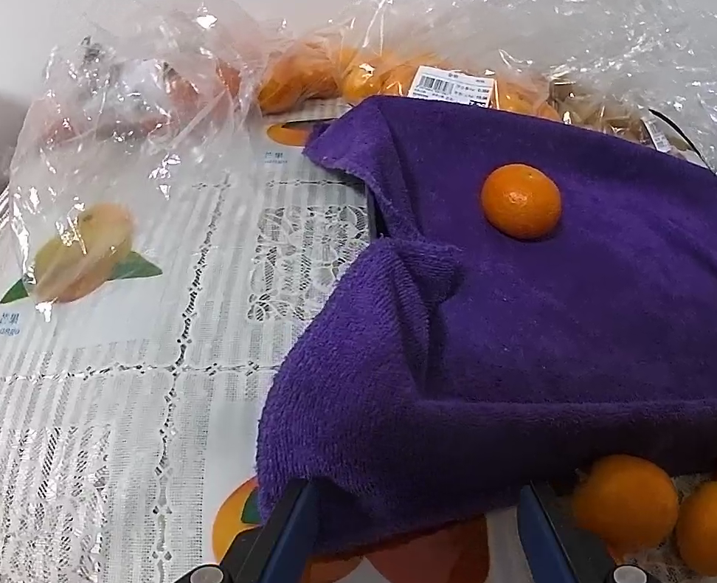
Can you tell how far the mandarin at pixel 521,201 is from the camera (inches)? I'd say 7.8 in.
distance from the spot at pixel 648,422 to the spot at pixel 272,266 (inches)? I'd say 6.2 in.
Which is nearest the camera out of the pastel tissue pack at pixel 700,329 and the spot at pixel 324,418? I don't see any pastel tissue pack in this image.
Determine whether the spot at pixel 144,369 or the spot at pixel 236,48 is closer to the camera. The closer one is the spot at pixel 144,369.
